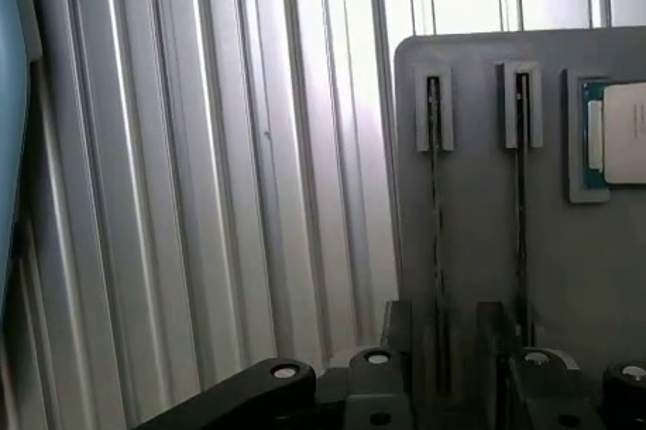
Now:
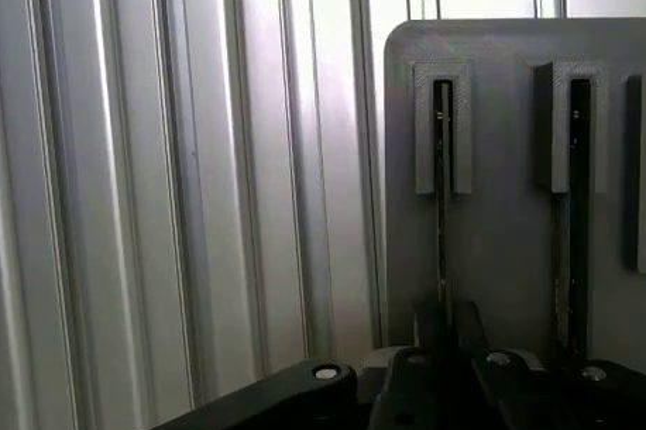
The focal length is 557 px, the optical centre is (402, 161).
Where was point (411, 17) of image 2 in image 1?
[414, 35]
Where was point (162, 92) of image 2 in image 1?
[245, 90]
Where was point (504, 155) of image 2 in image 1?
[479, 126]
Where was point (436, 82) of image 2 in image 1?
[428, 78]
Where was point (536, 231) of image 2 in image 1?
[502, 177]
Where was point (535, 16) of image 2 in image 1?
[499, 30]
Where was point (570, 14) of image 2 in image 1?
[523, 28]
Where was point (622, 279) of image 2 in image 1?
[563, 209]
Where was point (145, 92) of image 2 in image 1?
[234, 90]
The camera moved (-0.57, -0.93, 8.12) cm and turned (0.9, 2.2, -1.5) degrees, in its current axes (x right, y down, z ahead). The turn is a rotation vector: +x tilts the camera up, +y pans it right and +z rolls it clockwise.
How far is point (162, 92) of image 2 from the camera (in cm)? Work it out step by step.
Same point in image 1: (245, 90)
Lens distortion: small
Corrected for the turn = (245, 90) rotated by (-0.9, -2.2, 1.5) degrees = (224, 94)
Disparity in x = 224 − 162 = 62 px
Pixels from centre = 224 − 402 = -178 px
Depth = (focal length × move right − pixels from centre × move ahead) ÷ disparity = (557 × (-0.57) − (-178) × 8.12) ÷ 62 = (-317.49 − (-1445.36)) ÷ 62 = 1127.87 ÷ 62 = 18.2 cm
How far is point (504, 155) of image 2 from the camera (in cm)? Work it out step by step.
Same point in image 1: (479, 126)
Lens distortion: small
Corrected for the turn = (479, 126) rotated by (-0.9, -2.2, 1.5) degrees = (458, 137)
Disparity in x = 458 − 504 = -46 px
Pixels from centre = 458 − 402 = 56 px
Depth = (focal length × move right − pixels from centre × move ahead) ÷ disparity = (557 × (-0.57) − 56 × 8.12) ÷ (-46) = (-317.49 − 454.72) ÷ (-46) = -772.21 ÷ (-46) = 16.8 cm
